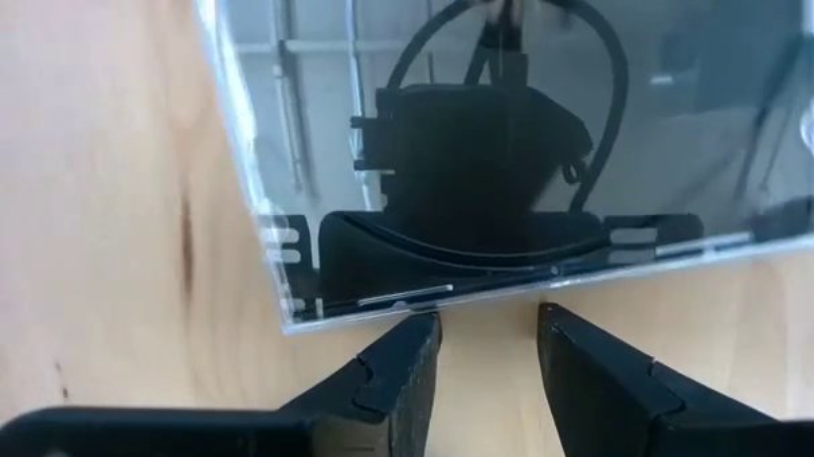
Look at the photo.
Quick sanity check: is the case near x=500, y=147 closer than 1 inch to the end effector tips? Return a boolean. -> False
